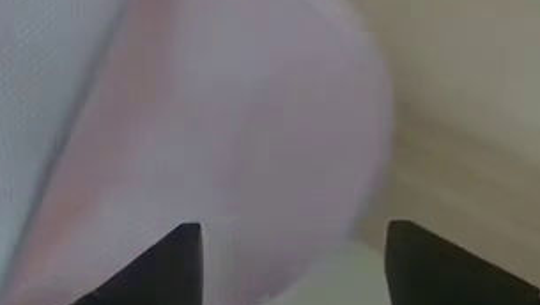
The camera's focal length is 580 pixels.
* **lens-to-surface at (54, 258) distance:** 13.8cm
* **the surface at (254, 64) or the surface at (422, 304) in front:** the surface at (422, 304)
* **nearer item, the surface at (130, 57) vs the surface at (519, 258):** the surface at (130, 57)
* **the surface at (383, 22) z distance from camera:** 12.7cm
